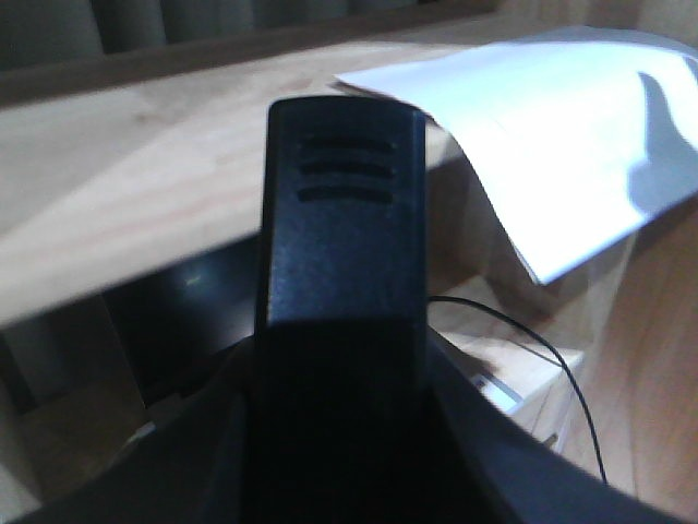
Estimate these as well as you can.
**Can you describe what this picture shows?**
A dark gripper part with three slots near its tip is in front of a light wooden surface, with a curled sheet and a thin black cable nearby.

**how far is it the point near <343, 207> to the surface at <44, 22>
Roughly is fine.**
21 inches

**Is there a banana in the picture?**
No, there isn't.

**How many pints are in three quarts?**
Six pints

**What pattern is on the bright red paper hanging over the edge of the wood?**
The paper is white, not red.

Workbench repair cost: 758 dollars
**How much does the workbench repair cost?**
758 dollars

